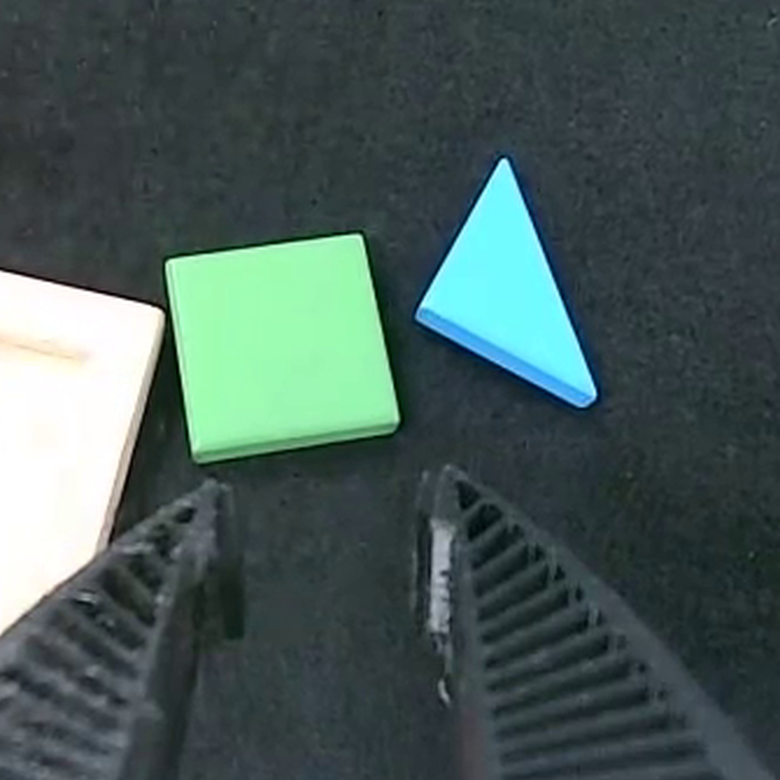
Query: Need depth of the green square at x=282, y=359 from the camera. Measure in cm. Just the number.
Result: 17.9
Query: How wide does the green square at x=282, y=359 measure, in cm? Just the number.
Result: 3.5
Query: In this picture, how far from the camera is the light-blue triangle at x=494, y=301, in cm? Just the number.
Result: 18.5
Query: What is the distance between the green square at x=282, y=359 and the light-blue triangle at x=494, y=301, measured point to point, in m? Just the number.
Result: 0.039
